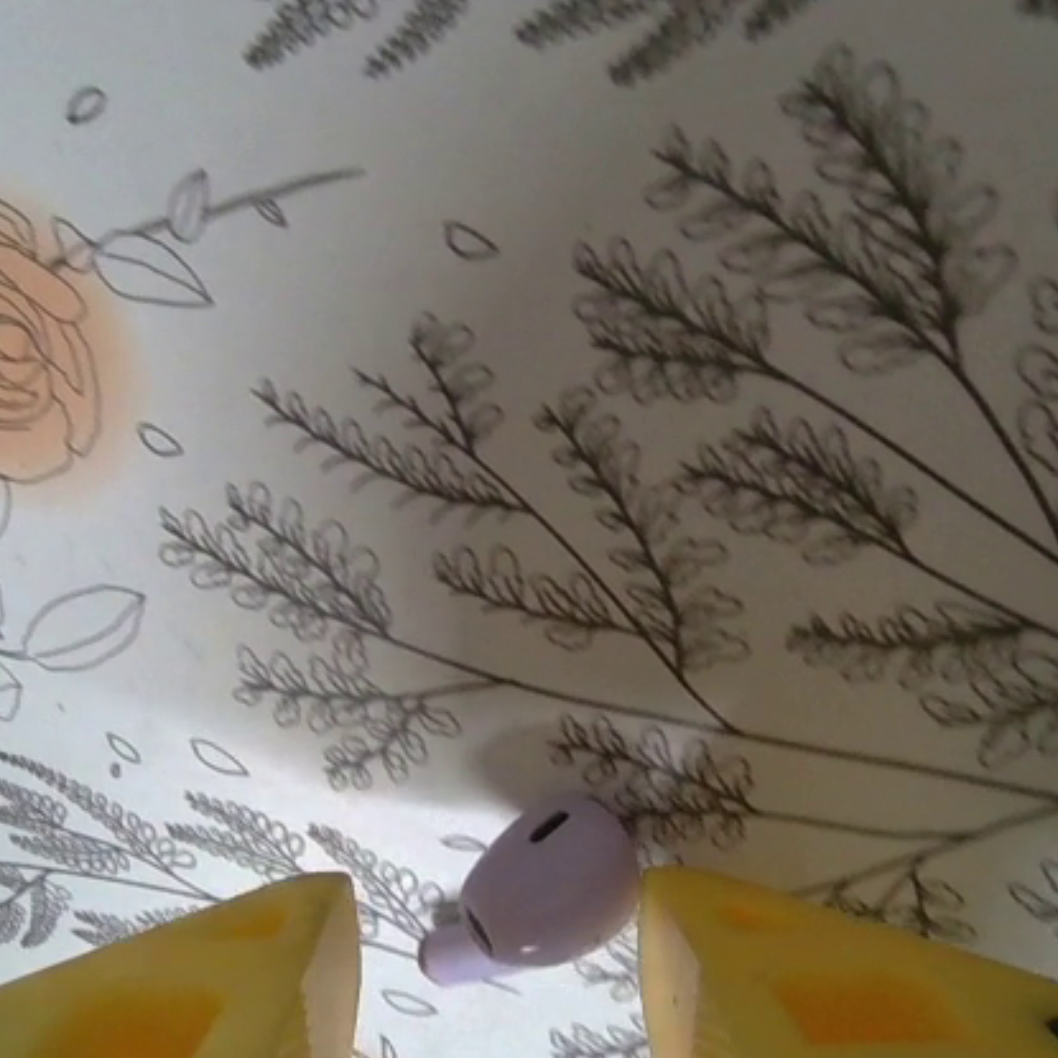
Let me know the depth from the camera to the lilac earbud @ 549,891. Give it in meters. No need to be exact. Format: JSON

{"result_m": 0.09}

